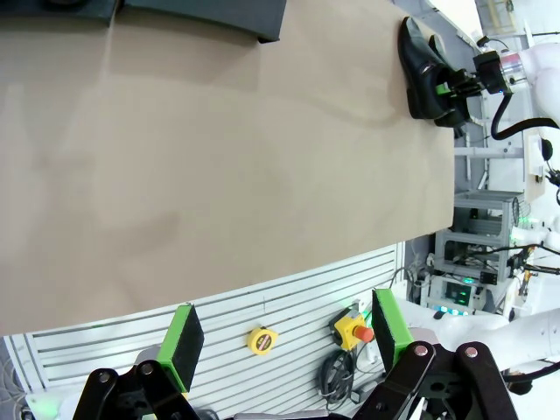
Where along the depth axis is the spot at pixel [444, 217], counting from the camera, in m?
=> Approximately 0.841 m.
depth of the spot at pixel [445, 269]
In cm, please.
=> Approximately 244.6 cm.
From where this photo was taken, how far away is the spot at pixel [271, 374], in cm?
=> Approximately 69.7 cm.
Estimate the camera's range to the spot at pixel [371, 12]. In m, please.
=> Approximately 0.588 m.
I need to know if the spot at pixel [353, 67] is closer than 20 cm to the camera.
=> No.
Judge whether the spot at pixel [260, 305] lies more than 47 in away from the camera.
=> No.
